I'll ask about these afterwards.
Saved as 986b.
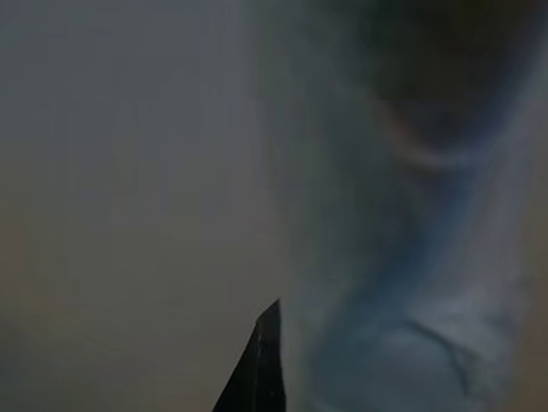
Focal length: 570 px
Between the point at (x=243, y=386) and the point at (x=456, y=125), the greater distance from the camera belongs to the point at (x=243, y=386).
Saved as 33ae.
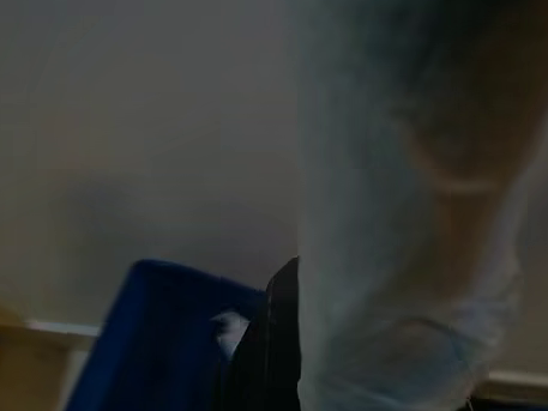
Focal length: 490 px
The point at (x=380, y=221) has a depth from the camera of 5 cm.
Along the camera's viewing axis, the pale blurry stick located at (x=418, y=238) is 5 cm out.
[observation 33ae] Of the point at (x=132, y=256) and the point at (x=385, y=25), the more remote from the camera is the point at (x=132, y=256).
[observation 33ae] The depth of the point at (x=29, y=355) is 85 cm.
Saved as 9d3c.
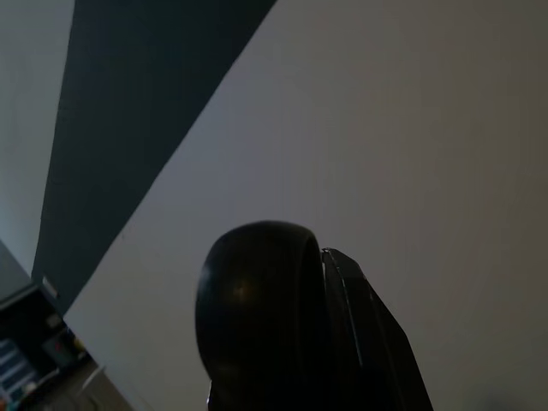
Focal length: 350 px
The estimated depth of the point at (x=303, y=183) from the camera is 29 cm.
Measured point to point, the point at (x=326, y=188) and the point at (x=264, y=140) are 7 cm apart.
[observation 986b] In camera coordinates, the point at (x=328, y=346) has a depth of 6 cm.
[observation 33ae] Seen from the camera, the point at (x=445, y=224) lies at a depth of 5 cm.
